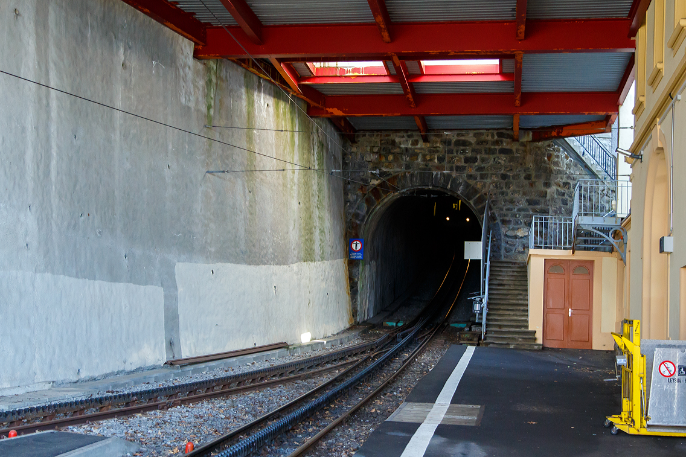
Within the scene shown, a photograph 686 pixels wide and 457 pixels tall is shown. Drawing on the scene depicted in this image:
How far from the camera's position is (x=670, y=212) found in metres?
8.35

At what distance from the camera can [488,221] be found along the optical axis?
19.4 meters

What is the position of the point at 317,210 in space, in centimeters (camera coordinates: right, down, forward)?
(-61, -44, 1748)

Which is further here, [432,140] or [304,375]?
[432,140]

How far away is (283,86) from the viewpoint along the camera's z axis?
14.7 m

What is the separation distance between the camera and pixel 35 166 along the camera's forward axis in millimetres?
8047

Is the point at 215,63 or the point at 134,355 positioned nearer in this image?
the point at 134,355

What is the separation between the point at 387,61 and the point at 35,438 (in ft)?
31.7

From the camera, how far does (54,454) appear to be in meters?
5.18

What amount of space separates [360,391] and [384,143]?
429 inches

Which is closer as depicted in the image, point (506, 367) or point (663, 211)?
point (663, 211)

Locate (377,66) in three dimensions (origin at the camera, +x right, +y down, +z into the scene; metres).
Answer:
(0.72, -3.33, 14.53)

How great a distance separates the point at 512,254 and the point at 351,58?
913cm

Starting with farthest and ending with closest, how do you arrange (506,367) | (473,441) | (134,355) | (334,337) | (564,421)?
1. (334,337)
2. (506,367)
3. (134,355)
4. (564,421)
5. (473,441)

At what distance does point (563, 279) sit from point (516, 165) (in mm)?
3965

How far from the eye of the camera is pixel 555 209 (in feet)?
63.6

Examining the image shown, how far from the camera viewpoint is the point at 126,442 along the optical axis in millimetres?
5963

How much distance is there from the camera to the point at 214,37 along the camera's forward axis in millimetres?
11856

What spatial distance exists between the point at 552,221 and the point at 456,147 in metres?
3.36

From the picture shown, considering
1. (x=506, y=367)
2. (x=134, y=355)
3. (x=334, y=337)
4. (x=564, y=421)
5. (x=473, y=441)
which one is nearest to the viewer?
(x=473, y=441)

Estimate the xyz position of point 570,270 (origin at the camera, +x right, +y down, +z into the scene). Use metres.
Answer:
(5.49, 1.01, 16.95)

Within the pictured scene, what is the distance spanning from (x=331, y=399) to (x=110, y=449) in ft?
12.8

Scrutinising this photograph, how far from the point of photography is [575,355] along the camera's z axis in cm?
1512
